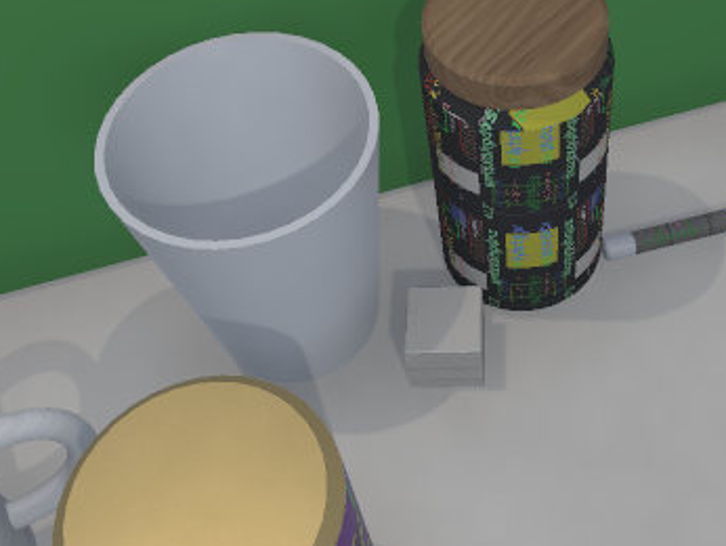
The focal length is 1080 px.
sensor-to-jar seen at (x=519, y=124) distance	33.1 centimetres
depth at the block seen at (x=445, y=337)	39.6 centimetres
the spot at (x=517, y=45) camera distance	32.4 centimetres
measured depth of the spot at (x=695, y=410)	39.6 centimetres
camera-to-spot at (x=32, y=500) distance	38.9 centimetres
